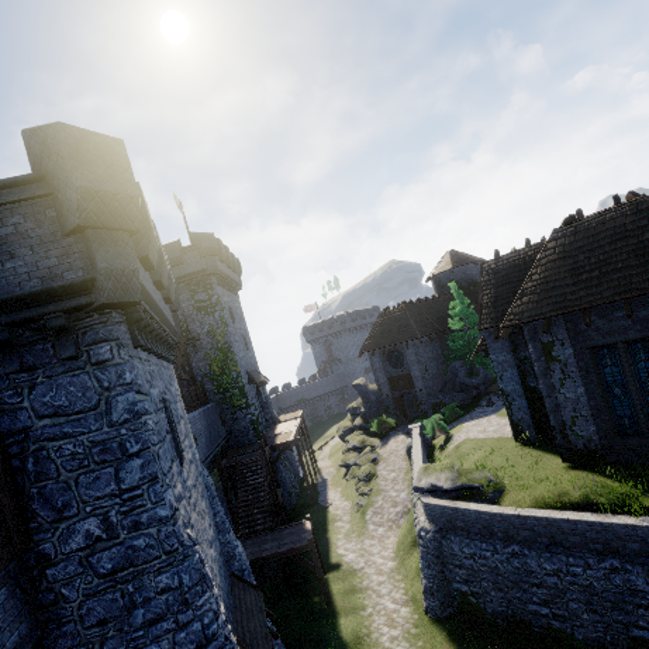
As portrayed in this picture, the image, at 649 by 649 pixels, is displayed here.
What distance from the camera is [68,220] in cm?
784

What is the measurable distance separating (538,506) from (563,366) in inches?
209

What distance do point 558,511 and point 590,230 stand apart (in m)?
10.3

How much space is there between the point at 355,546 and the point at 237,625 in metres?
15.1

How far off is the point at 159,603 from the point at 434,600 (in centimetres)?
1335

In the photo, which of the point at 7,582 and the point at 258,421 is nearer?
the point at 7,582

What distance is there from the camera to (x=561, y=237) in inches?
745

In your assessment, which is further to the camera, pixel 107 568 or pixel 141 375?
pixel 141 375

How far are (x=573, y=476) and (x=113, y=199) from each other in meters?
17.7

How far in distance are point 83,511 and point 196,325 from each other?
28.5 meters

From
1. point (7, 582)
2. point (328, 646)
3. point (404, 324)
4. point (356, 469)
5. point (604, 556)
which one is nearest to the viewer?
point (7, 582)

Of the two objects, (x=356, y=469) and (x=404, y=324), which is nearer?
(x=356, y=469)

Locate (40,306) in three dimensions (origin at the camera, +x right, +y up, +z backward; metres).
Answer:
(-5.24, 0.33, -7.86)

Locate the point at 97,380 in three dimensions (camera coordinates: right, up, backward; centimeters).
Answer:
(-438, -110, -823)

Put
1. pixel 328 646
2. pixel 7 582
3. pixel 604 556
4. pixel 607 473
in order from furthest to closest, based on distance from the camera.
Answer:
1. pixel 328 646
2. pixel 607 473
3. pixel 604 556
4. pixel 7 582

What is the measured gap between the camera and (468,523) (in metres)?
16.8

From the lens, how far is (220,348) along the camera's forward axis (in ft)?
116

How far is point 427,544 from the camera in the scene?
17748mm

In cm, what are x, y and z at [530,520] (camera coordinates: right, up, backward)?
(668, -649, -1506)

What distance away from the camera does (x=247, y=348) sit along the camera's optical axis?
41.1m

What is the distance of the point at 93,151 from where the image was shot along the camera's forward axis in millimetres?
8161

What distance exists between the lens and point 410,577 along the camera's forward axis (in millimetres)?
20658

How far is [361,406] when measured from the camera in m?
44.6
